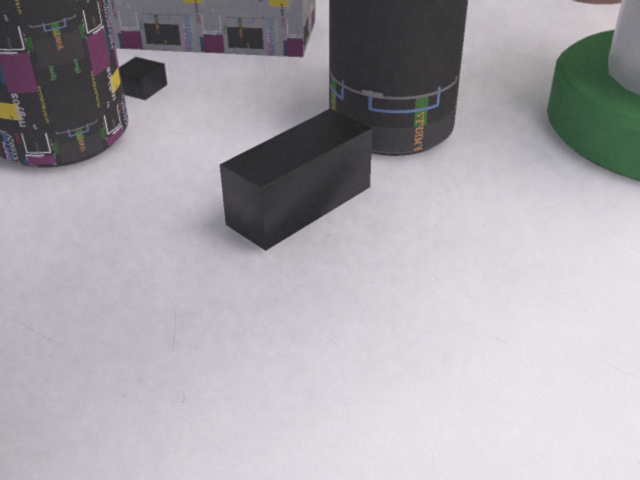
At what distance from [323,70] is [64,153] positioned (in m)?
0.186

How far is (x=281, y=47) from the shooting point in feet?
1.794

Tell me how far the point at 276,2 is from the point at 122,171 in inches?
6.65

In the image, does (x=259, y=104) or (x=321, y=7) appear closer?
(x=259, y=104)

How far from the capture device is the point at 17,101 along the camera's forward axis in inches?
16.18

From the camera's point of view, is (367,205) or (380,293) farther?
(367,205)

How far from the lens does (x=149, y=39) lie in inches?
21.88

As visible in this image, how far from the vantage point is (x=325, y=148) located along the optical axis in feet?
1.266

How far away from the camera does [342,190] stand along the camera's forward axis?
406 millimetres

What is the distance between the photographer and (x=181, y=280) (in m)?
0.367

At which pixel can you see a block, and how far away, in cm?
(296,177), 37.4 cm

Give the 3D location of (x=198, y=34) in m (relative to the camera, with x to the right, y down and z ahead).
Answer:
(-0.084, -0.142, 0.549)

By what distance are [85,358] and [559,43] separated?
403 millimetres

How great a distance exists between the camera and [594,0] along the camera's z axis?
0.618 m

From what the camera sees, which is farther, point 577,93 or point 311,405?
point 577,93

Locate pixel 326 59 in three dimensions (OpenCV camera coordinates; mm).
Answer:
(4, -124, 548)

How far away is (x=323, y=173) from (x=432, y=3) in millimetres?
100

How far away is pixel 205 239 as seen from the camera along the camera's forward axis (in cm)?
39.1
